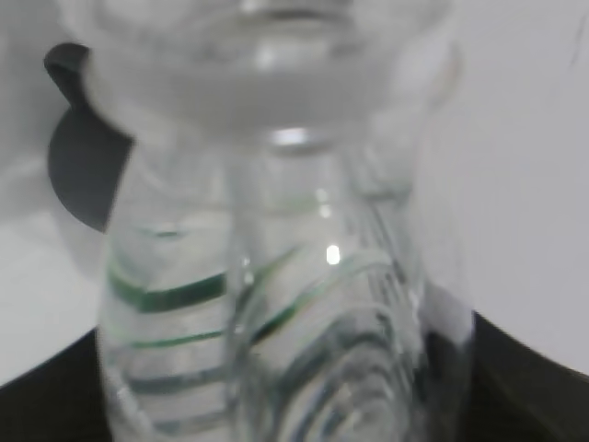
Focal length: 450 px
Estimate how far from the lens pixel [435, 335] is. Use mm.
Roughly 91 millimetres from the viewpoint.
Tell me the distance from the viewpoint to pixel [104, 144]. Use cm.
Roughly 25.3 centimetres.
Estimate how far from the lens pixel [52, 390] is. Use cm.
It's roughly 6.7 centimetres from the lens.
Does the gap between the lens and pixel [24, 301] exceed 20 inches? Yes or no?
No
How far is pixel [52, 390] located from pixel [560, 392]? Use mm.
Approximately 73 millimetres.
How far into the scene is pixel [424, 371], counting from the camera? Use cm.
It's 9.7 centimetres away.
